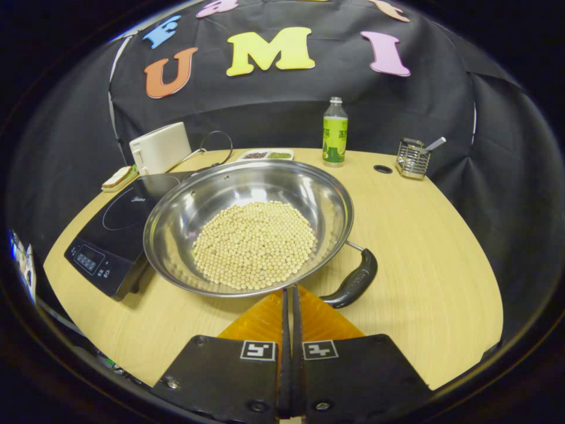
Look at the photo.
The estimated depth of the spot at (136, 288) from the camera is 0.19 m.
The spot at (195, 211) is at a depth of 0.29 m.
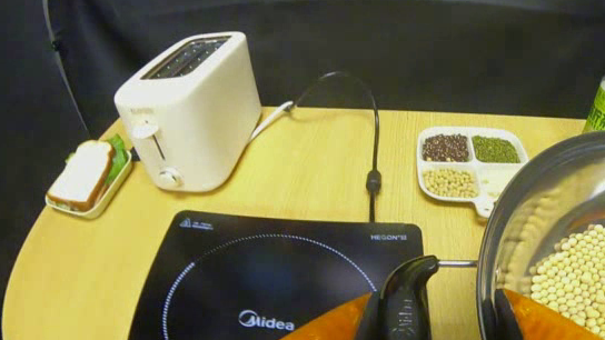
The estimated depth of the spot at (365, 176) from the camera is 0.44 m.
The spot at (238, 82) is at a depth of 0.49 m.
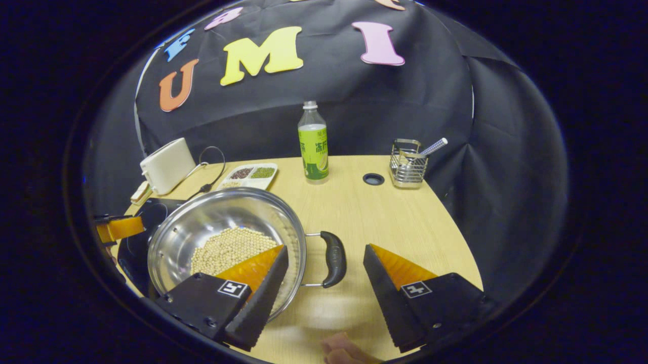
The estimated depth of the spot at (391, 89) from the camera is 0.48 m.
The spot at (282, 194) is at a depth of 0.38 m.
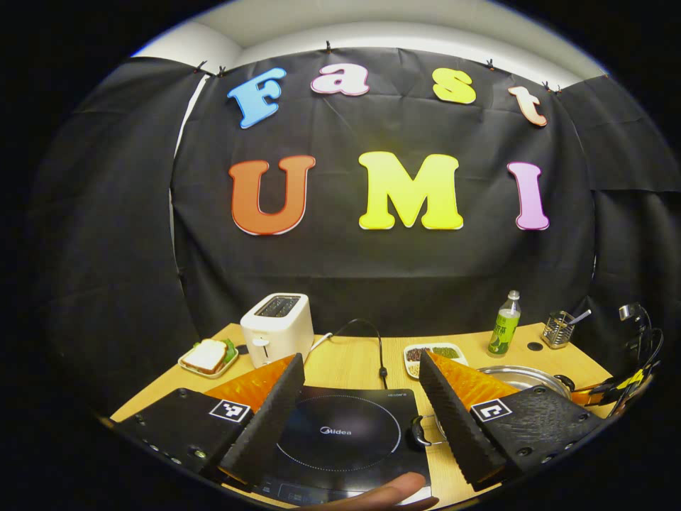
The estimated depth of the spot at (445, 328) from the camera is 0.71 m.
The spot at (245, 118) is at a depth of 0.71 m.
